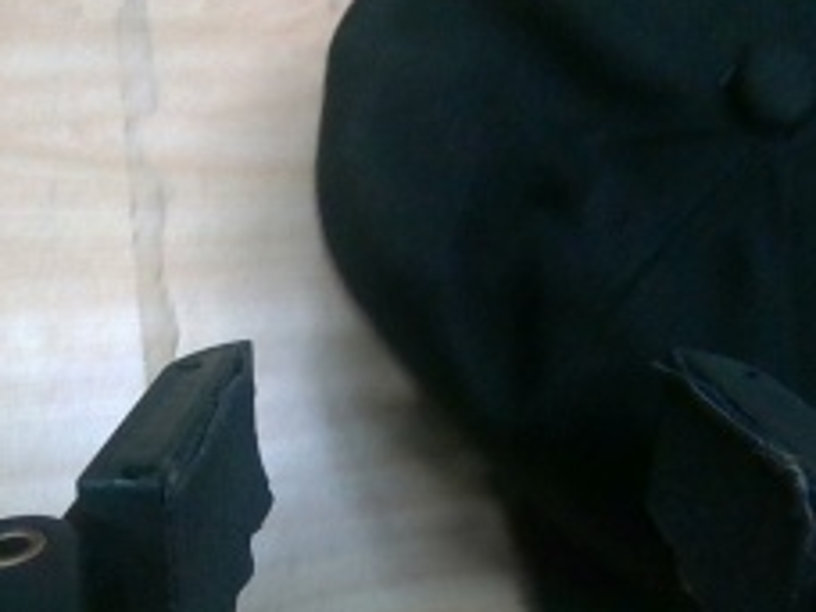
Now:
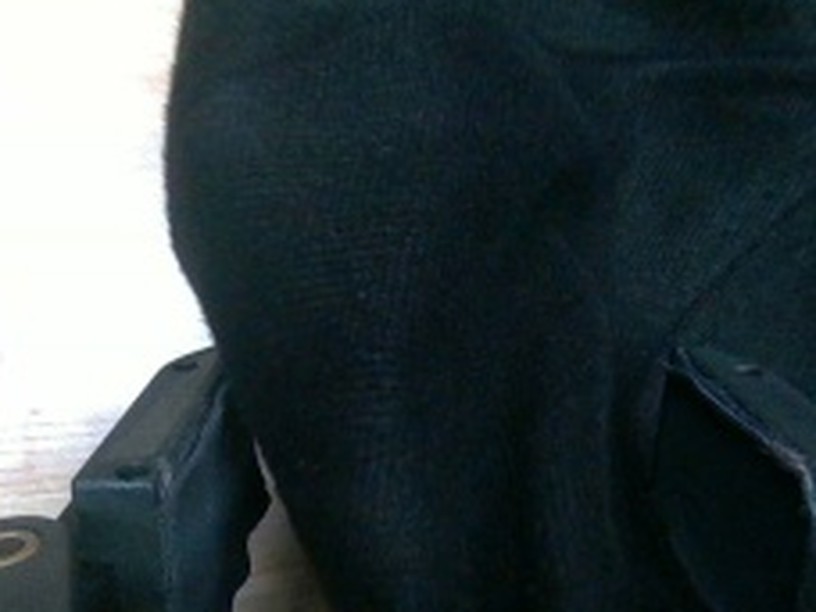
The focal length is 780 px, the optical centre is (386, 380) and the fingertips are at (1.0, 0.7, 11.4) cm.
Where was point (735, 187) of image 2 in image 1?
[655, 199]
